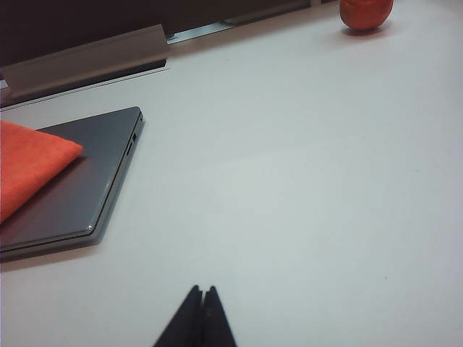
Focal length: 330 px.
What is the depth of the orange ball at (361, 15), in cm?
48.8
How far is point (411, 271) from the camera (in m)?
0.208
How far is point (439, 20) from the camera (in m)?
0.498
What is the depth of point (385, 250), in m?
0.224
